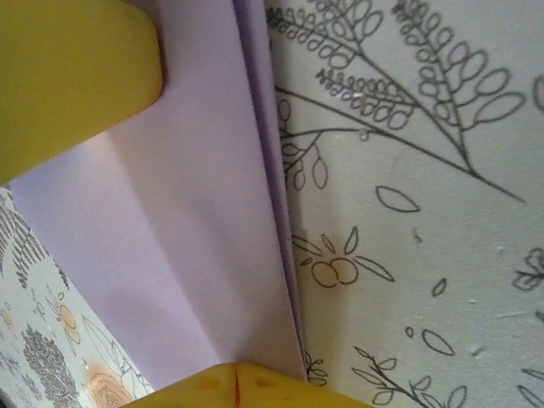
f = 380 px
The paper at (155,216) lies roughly 0.04 m from the fingertips.
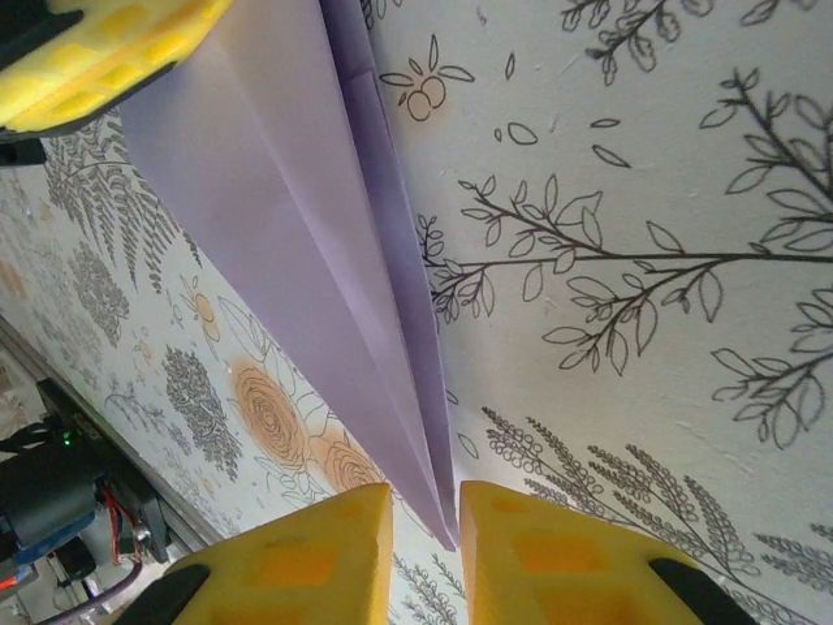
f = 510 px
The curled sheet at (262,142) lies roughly 0.08 m from the fingertips.
